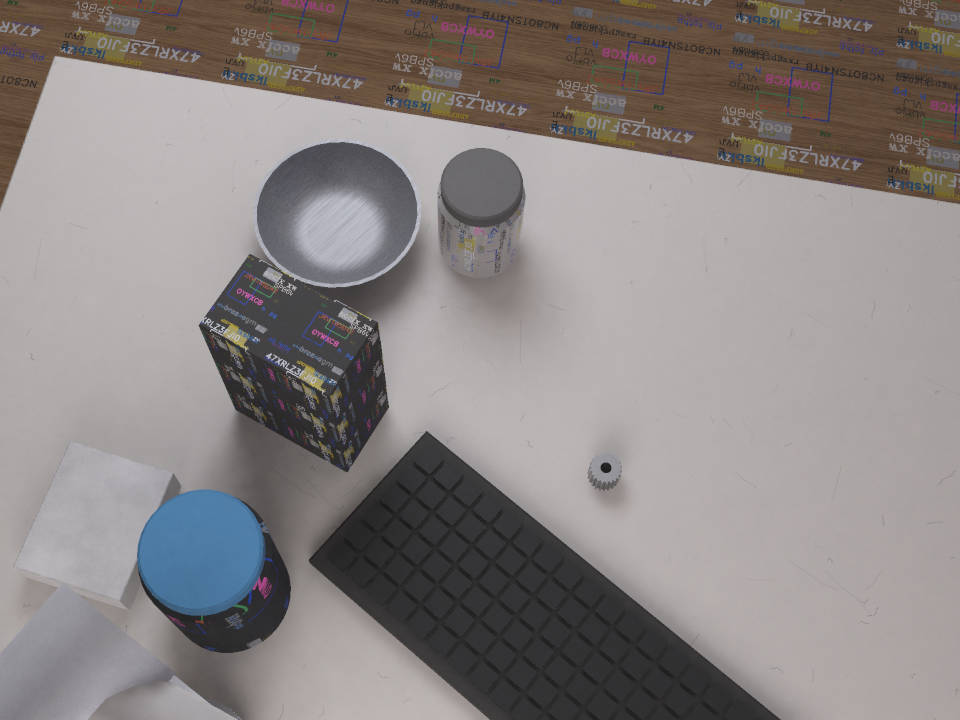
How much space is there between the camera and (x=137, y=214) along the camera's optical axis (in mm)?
1081

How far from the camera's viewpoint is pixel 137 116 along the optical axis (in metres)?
1.116

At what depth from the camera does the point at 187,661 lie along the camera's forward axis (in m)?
0.948

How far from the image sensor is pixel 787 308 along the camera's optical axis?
41.77 inches

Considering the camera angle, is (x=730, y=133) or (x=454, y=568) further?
(x=730, y=133)

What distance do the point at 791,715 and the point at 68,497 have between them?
537 mm

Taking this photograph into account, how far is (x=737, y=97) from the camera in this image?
1.886 metres

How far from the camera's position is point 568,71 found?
6.223 feet

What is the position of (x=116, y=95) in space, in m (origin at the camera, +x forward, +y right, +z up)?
(1.123, -0.306, 0.222)

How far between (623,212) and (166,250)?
0.370m

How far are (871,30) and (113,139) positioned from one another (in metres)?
1.236

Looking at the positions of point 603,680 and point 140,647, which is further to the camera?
point 603,680

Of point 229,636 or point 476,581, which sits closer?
point 229,636

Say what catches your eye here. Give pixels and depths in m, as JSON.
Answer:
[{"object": "keyboard", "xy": [512, 605], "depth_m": 0.950}, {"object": "jar", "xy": [480, 212], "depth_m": 0.975}]

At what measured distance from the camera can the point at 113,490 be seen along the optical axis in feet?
3.148

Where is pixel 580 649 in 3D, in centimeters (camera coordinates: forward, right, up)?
(93.9, 7.1, -20.4)

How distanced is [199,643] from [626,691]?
0.980 ft

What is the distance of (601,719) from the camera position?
3.024 feet
